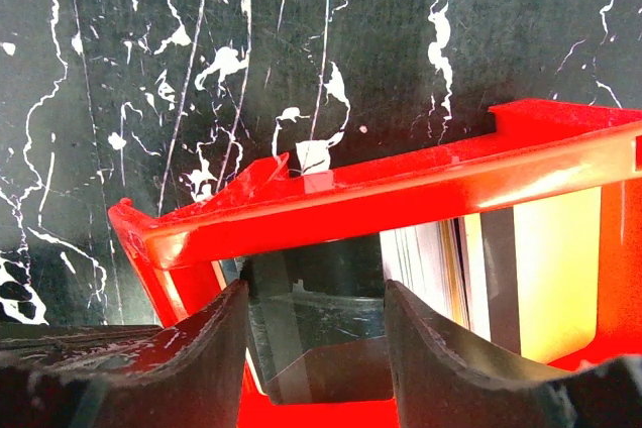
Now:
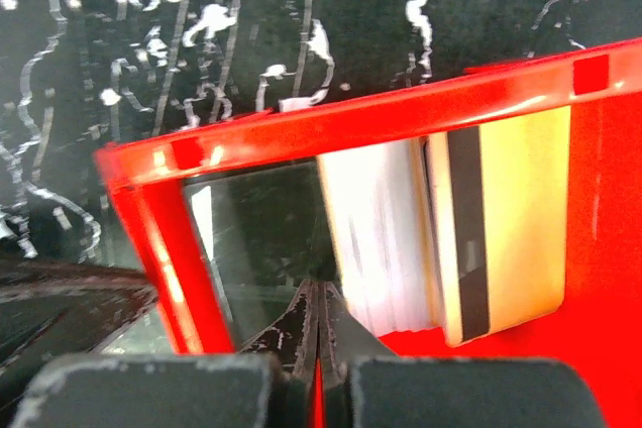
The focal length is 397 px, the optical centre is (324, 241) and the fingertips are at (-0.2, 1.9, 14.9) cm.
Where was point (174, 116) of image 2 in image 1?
[183, 160]
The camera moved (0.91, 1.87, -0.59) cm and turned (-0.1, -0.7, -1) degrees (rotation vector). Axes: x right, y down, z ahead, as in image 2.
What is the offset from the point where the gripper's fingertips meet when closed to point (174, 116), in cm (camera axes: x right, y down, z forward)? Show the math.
Match in image 1: (183, 160)
Lens distortion: small
With the camera's turn undone = (183, 160) rotated by (0.1, 0.7, 1) degrees = (190, 157)
Parallax in y = 157 - 116 = 41 px
Pixels from centre = 157 - 241 = -84 px
Depth = (focal length * move down - pixels from centre * move ahead) / parallax = (397 * 1.87 - (-84) * (-0.59)) / 41 = (742.39 - 49.56) / 41 = 692.83 / 41 = 16.9 cm
Right of the camera = (x - centre x) * depth / focal length = (174 - 324) * 16.9 / 397 = -6.4 cm
Down from the camera = (y - centre y) * depth / focal length = (116 - 241) * 16.9 / 397 = -5.3 cm
Offset = (right, down, depth) - fingertips = (-6.4, -5.3, 16.9) - (-0.2, 1.9, 14.9) = (-6.2, -7.2, 2.0) cm
If I closed now, would that point be between the fingertips? no
